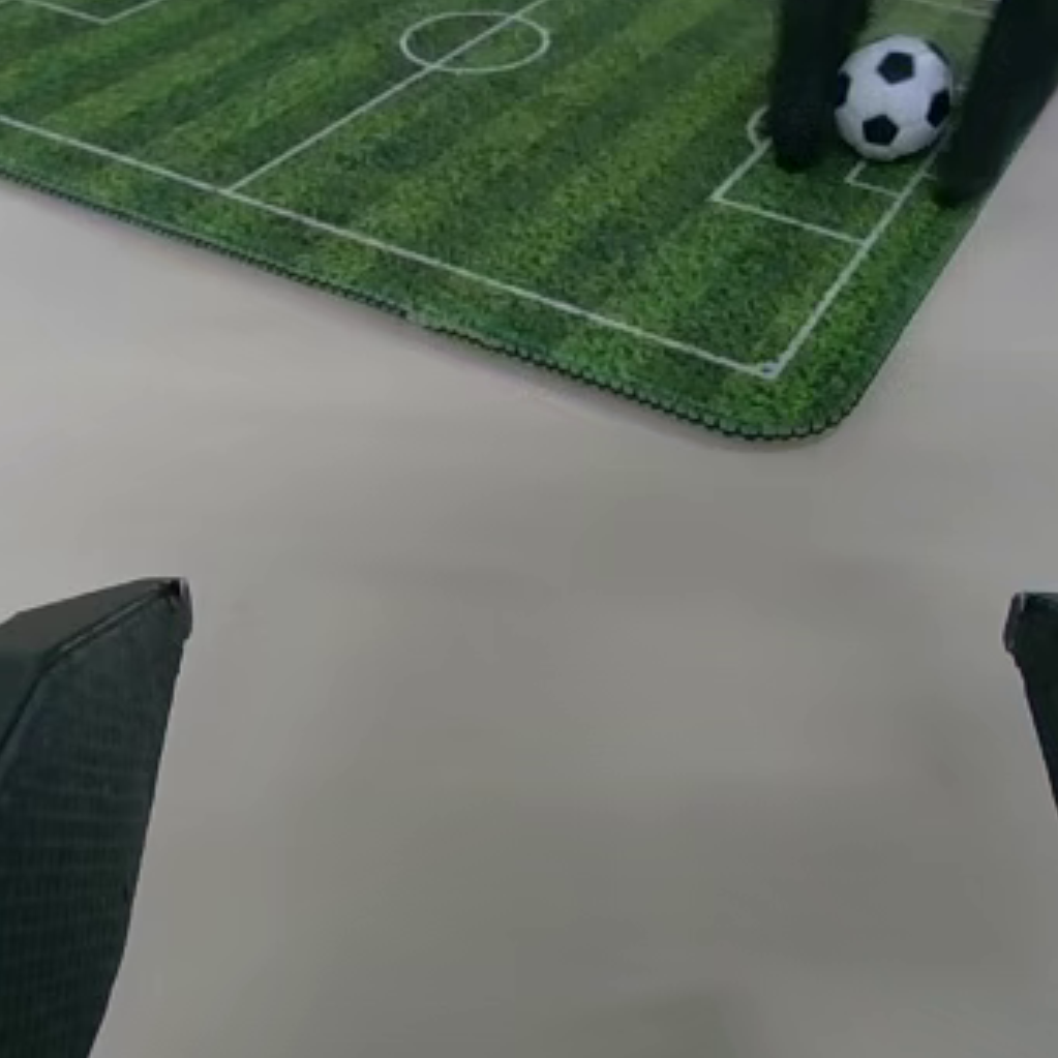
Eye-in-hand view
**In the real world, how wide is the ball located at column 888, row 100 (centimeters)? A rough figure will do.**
2 cm

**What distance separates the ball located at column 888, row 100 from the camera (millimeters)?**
227 mm

